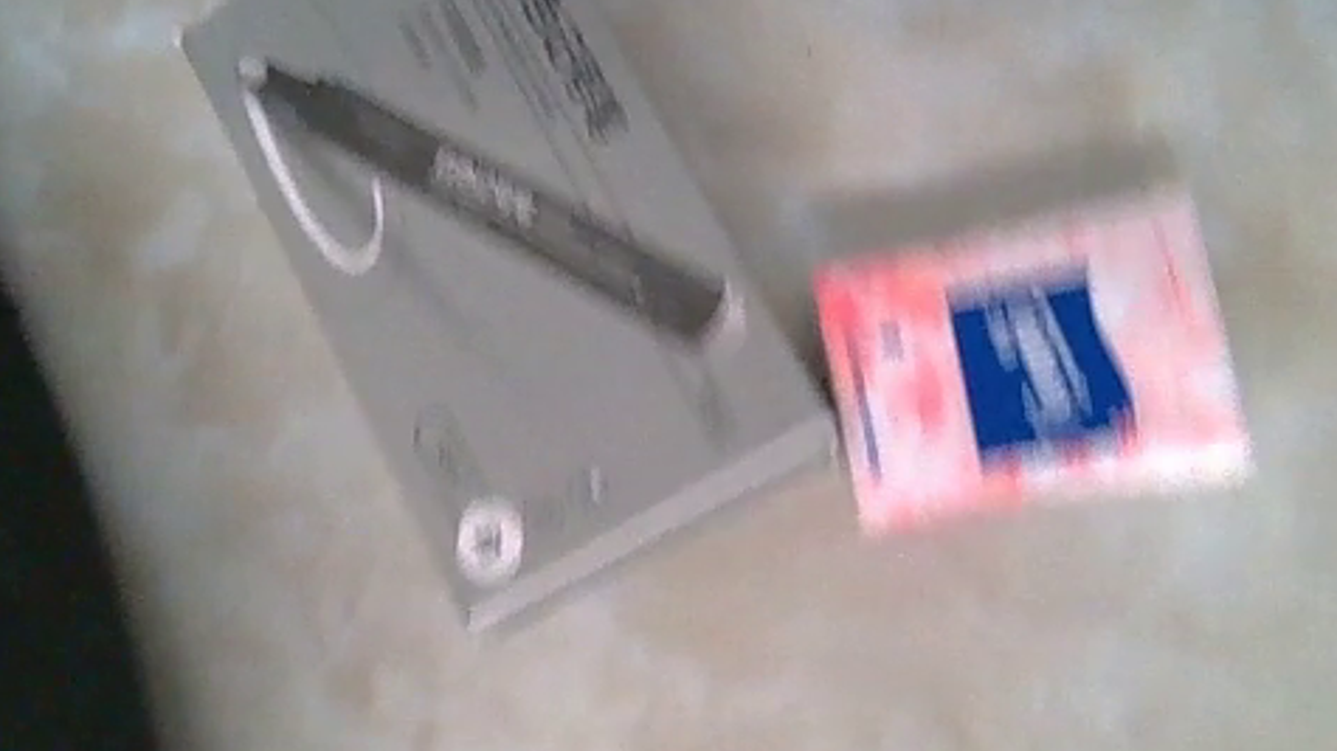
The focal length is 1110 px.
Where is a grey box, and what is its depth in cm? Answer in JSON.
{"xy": [505, 260], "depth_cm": 22.5}
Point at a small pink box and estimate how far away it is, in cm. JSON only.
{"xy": [1031, 358], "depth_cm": 21.0}
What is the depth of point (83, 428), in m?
0.28
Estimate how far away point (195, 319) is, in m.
0.28
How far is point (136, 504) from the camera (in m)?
0.28
